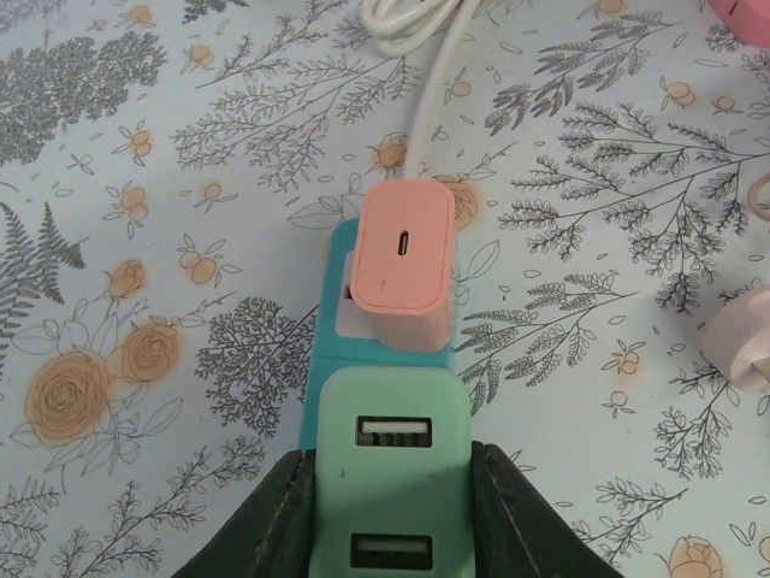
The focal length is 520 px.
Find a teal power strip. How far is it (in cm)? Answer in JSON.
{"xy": [347, 349], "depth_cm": 18.3}
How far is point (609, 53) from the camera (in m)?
0.25
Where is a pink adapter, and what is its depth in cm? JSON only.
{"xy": [769, 23], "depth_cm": 22.7}
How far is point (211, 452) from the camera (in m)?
0.21
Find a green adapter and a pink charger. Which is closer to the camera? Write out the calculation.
Green adapter: pixel (394, 517), depth ≈ 8.1 cm
Pink charger: pixel (401, 282), depth ≈ 14.5 cm
Compare the depths: 8.1 < 14.5
Closer to the camera: green adapter
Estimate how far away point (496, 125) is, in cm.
24.4
